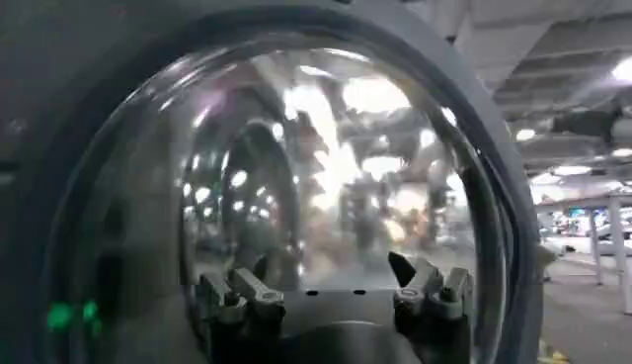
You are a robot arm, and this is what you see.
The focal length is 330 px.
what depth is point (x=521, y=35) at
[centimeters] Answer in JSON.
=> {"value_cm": 457}
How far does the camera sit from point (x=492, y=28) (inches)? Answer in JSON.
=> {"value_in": 175}
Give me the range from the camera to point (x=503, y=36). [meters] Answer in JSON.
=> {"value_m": 4.60}
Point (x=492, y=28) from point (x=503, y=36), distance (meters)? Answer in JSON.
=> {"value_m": 0.28}
